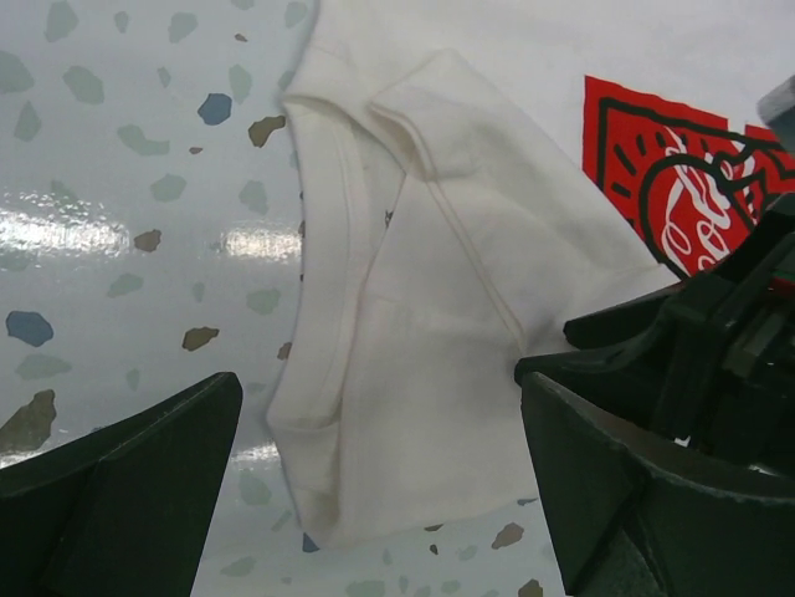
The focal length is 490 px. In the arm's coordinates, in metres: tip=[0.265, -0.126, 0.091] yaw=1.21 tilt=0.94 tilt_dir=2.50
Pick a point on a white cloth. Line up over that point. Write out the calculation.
White cloth: pixel (395, 419)
Spot straight below the gripper: (320, 362)
Offset right in the image ≈ 0.038 m
Offset up in the image ≈ -0.029 m
Image right, in the arm's axes = (cos(yaw), sin(yaw)) = (cos(1.21), sin(1.21)) = (0.353, 0.936)
Image up, in the arm's axes = (-sin(yaw), cos(yaw)) = (-0.936, 0.353)
Move = offset right × image right + offset up × image up = 0.038 × (0.353, 0.936) + (-0.029) × (-0.936, 0.353) = (0.041, 0.025) m
New position = tip + move = (0.265, -0.126) + (0.041, 0.025) = (0.306, -0.101) m
Length of the move = √(0.041² + 0.025²) = 0.048 m
Lined up before moving (within 0.02 m)? 0.048 ≥ 0.02, so no
